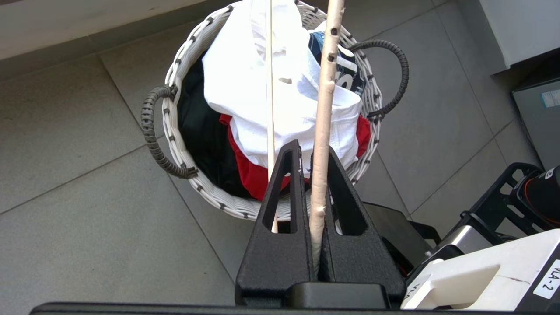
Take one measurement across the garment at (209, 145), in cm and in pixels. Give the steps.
Actual size ≈ 19.0 cm
Endpoints: (184, 78), (227, 192)
Size in pixels = √((227 - 184)² + (192 - 78)²) = 122 px
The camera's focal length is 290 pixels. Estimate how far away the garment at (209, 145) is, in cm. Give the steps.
Depth = focal length × actual size / size in pixels = 290 × 19.0 / 122 = 45.2 cm
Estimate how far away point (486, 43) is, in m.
1.176
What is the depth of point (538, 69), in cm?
134.2
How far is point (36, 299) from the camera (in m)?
0.571
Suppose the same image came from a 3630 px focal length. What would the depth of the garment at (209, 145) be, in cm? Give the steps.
Depth = focal length × actual size / size in pixels = 3630 × 19.0 / 122 = 565.3 cm
